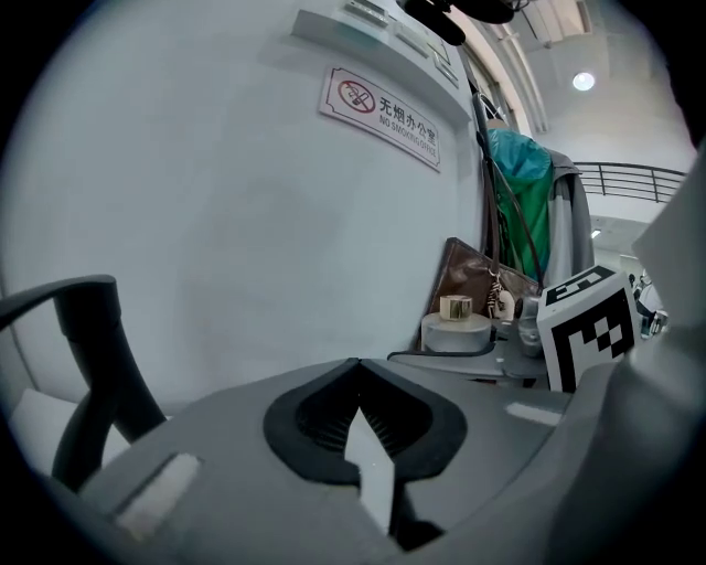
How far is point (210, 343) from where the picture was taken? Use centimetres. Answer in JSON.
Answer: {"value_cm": 13.7}
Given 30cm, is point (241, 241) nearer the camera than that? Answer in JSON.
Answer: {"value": true}
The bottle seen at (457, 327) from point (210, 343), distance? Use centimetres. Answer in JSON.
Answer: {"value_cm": 24.1}
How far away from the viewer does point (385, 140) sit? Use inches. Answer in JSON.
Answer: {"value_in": 8.1}
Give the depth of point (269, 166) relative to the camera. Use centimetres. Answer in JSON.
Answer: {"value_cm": 14.2}
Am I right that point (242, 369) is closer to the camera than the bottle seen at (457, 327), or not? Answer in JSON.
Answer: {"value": false}
